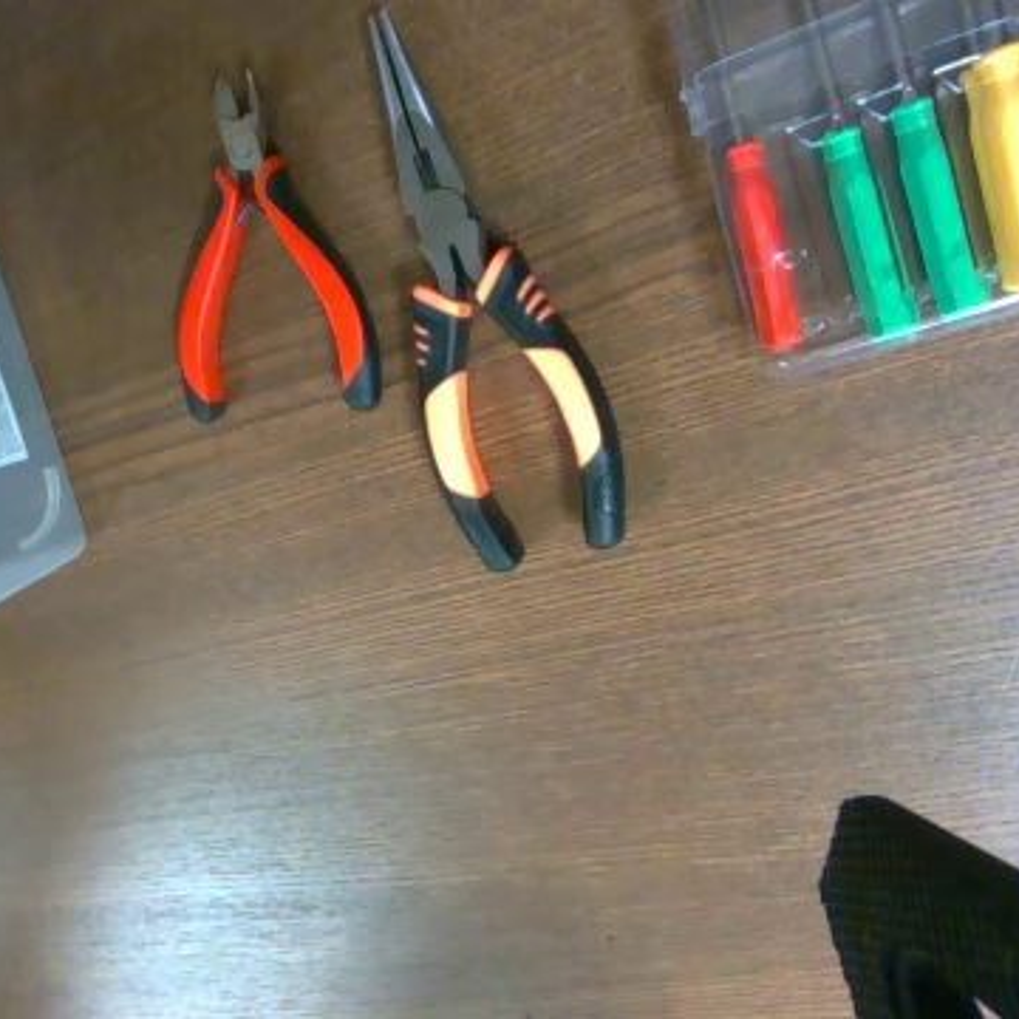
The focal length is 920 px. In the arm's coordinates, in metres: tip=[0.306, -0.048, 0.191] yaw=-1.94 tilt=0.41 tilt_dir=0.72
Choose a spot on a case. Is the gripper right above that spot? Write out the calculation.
Case: at (887, 199)
Where the gripper would land: (618, 481)
Error right in the image ≈ 0.061 m
Error up in the image ≈ 0.076 m
Image right, in the arm's axes = (cos(yaw), sin(yaw)) = (cos(-1.94), sin(-1.94)) = (-0.361, -0.933)
Image up, in the arm's axes = (-sin(yaw), cos(yaw)) = (0.933, -0.361)
Move = error right × image right + error up × image up = 0.061 × (-0.361, -0.933) + 0.076 × (0.933, -0.361) = (0.049, -0.084) m
Goal = tip + move = (0.306, -0.048) + (0.049, -0.084) = (0.355, -0.132) m
Distance to move = √(0.049² + (-0.084)²) = 0.097 m
Lined up (within 0.02 m)? 0.097 ≥ 0.02, so no
